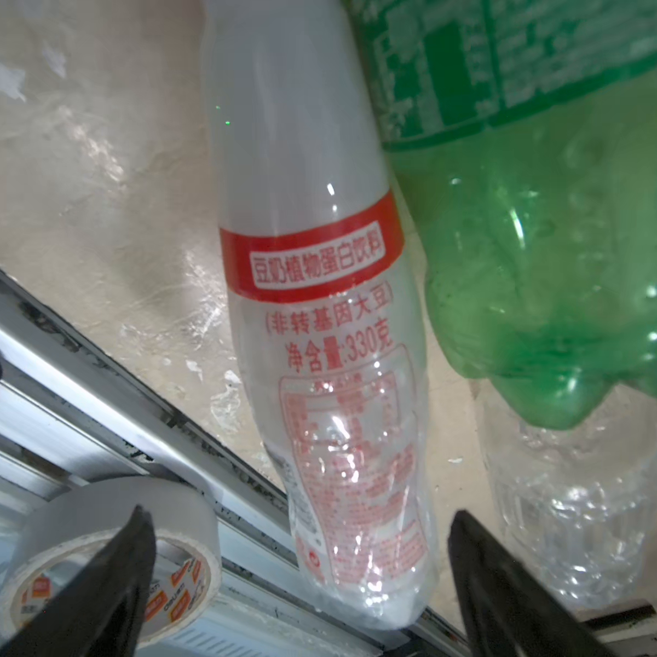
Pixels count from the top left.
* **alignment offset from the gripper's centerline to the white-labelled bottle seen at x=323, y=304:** right: 6 mm, up: 55 mm
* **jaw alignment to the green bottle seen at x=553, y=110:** right: 39 mm, up: 89 mm
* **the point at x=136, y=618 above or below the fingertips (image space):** below
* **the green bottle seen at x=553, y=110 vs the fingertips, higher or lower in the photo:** higher
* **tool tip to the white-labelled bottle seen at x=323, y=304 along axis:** 10 mm
